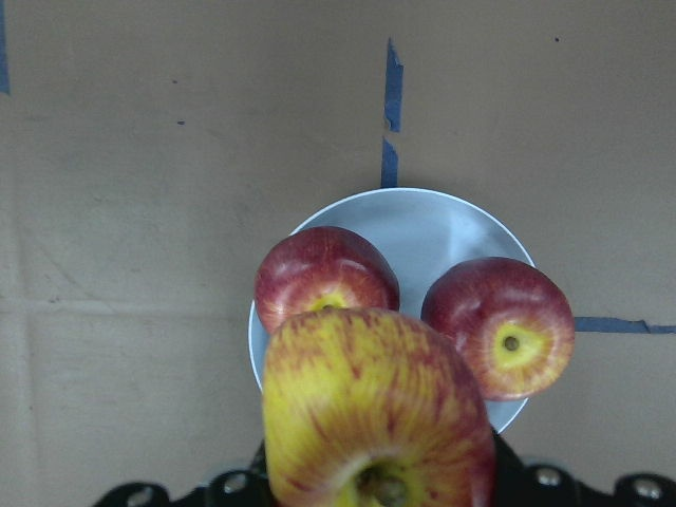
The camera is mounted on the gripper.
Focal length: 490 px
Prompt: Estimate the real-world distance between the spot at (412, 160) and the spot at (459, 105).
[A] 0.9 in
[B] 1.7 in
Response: [B]

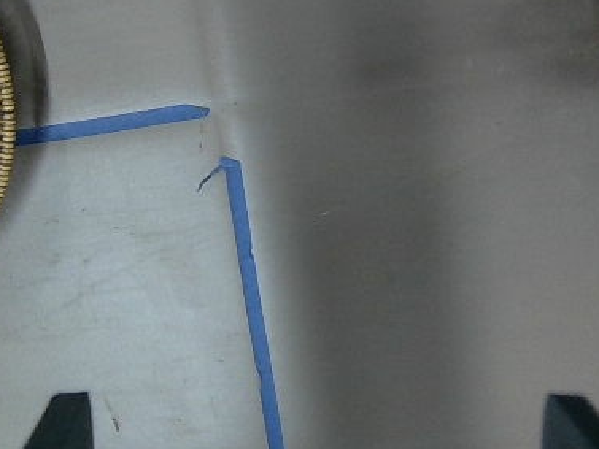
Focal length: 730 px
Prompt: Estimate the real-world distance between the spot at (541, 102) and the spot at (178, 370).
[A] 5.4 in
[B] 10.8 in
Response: [B]

